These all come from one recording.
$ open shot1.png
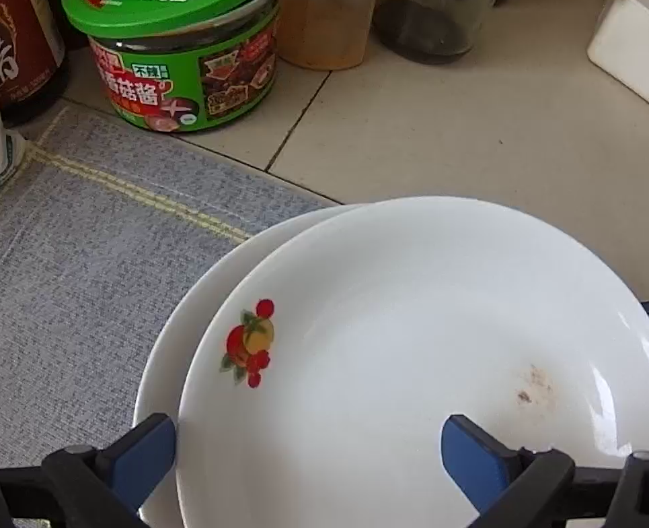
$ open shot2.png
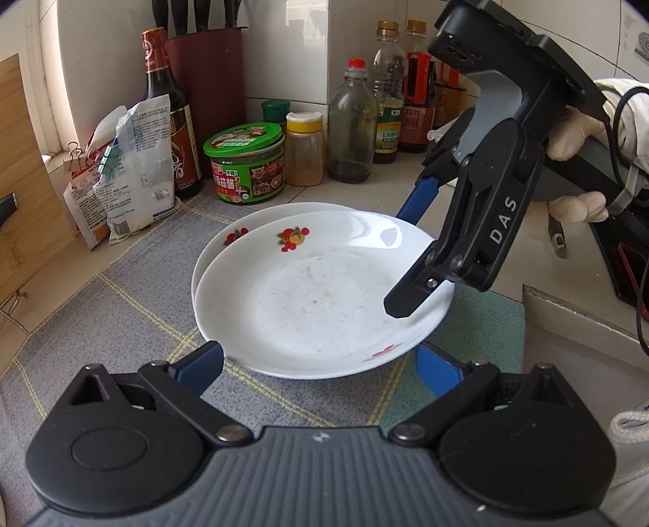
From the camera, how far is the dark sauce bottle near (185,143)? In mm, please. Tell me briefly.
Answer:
Roughly 339 millimetres.
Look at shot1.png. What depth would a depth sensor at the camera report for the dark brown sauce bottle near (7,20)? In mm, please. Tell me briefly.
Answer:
182 millimetres, roughly.
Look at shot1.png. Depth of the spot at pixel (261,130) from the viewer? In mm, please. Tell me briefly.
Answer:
About 251 millimetres.
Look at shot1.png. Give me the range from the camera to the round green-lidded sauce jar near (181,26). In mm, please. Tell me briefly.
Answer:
The depth is 178 millimetres.
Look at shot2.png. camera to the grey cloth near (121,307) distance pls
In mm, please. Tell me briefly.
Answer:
The depth is 248 millimetres.
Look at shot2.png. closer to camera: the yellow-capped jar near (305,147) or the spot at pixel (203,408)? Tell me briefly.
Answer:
The spot at pixel (203,408) is closer to the camera.
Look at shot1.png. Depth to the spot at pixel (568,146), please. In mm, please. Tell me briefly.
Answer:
Looks like 273 millimetres.
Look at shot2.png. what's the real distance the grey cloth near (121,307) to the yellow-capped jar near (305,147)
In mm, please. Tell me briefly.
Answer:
It's about 292 millimetres.
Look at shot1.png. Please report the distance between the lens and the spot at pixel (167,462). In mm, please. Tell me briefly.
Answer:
About 121 millimetres from the camera.
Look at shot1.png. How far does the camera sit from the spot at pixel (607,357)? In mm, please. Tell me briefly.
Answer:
The camera is 156 millimetres from the spot at pixel (607,357).
